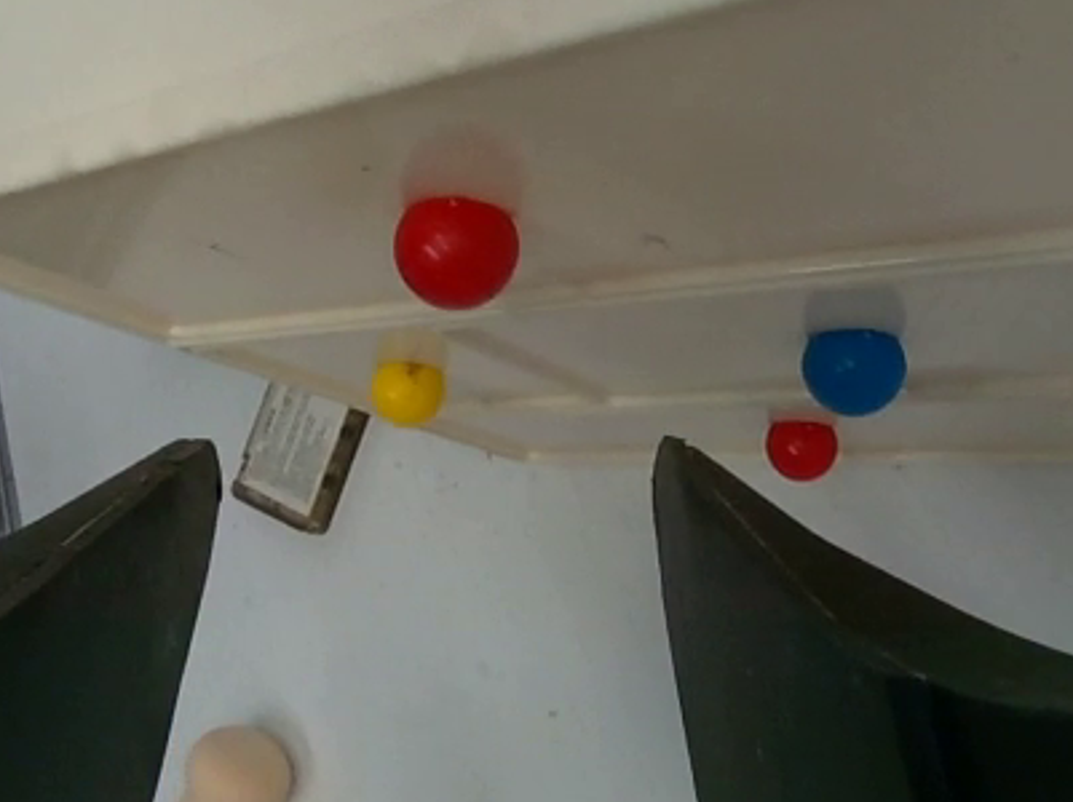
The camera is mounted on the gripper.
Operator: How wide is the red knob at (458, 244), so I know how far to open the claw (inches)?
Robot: 0.7 in
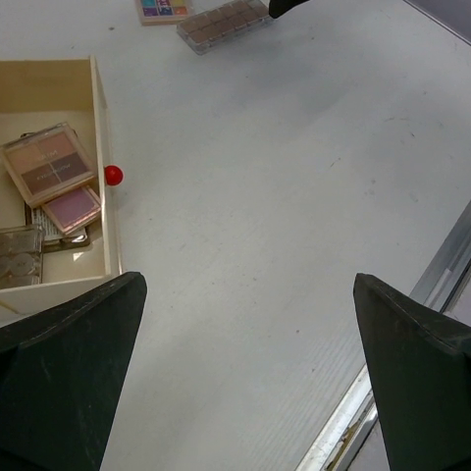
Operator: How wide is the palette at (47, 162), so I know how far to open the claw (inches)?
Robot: 2.6 in
